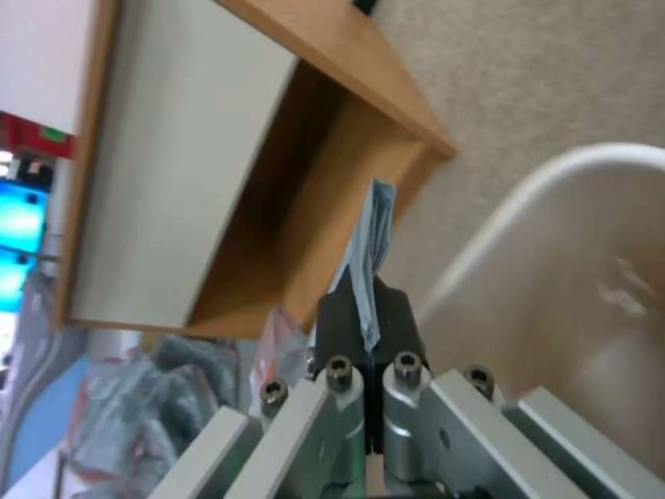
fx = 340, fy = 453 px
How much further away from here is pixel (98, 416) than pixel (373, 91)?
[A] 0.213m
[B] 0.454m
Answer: [B] 0.454m
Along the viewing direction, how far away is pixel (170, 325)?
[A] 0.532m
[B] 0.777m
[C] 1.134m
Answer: [A] 0.532m
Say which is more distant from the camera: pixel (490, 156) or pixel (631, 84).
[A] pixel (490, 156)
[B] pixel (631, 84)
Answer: [A] pixel (490, 156)
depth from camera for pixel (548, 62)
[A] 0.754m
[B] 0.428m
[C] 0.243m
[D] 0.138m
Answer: [B] 0.428m
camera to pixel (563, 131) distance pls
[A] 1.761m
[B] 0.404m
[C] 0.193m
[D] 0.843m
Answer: [B] 0.404m
